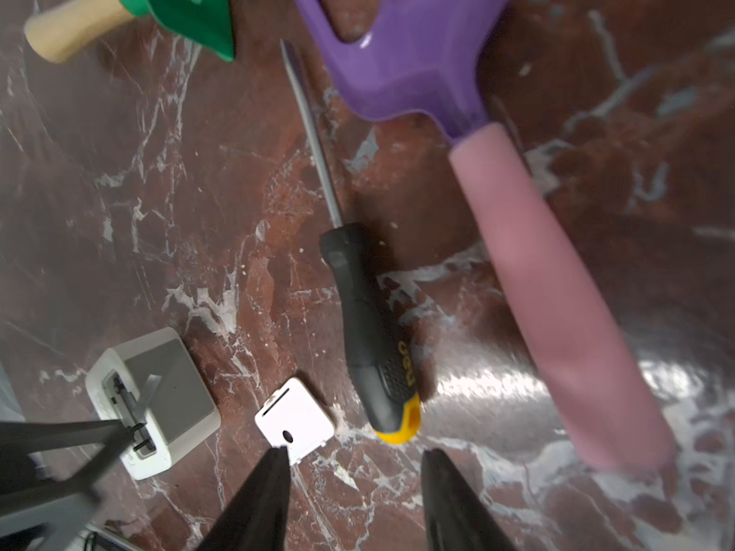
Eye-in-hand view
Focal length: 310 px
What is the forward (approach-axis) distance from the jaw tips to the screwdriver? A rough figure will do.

37 mm

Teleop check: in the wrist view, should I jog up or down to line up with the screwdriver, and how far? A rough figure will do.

up by 10 mm

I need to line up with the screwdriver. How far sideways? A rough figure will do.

right by 9 mm

